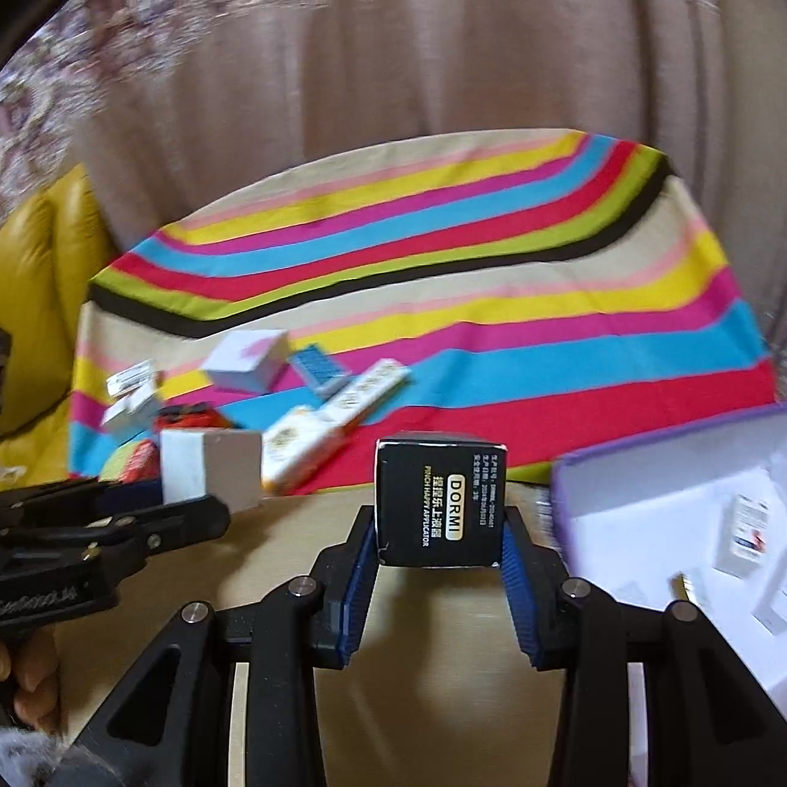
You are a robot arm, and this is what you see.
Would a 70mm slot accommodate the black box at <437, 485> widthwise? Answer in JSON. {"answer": true}
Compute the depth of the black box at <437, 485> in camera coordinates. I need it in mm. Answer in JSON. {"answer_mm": 108}
